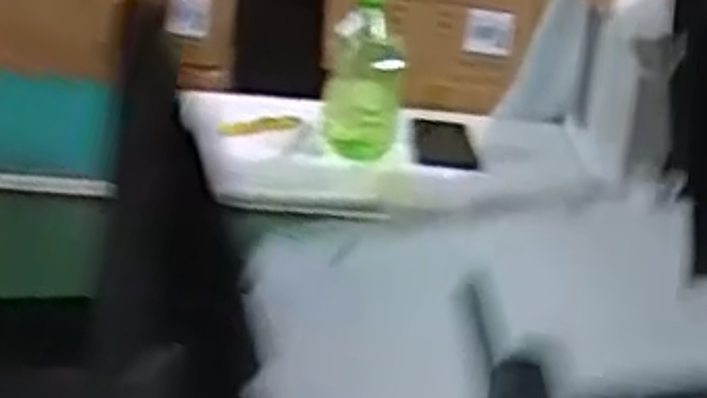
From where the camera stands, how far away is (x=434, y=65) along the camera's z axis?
2.686m

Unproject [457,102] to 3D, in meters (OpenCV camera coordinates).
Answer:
(0.228, -0.213, 2.717)

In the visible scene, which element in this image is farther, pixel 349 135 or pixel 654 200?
pixel 349 135

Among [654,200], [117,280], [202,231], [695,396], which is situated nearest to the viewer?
[695,396]

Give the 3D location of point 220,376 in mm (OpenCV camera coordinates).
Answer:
(-41, 54, 389)

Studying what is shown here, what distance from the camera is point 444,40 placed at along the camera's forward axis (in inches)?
104.98

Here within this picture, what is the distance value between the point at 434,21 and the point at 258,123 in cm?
126.3

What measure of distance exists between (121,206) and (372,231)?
6.98 inches

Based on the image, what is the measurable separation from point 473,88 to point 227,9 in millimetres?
567

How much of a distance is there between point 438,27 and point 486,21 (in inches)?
97.95

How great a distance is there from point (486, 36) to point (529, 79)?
5.083ft

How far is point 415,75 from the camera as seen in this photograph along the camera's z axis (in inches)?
106.68

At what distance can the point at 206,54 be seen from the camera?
268.7cm

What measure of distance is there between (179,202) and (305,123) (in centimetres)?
113.3

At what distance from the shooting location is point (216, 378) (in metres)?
0.385

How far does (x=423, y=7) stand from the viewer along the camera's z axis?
8.648ft

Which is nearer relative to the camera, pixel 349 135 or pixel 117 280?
pixel 117 280

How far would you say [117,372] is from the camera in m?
0.294

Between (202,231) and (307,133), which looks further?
(307,133)

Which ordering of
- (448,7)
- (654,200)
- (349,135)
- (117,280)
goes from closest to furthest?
(117,280)
(654,200)
(349,135)
(448,7)

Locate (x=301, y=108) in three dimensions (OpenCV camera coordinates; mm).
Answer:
(-63, -110, 1520)

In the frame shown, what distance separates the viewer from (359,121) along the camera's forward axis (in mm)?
1373

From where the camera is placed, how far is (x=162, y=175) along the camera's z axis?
356mm
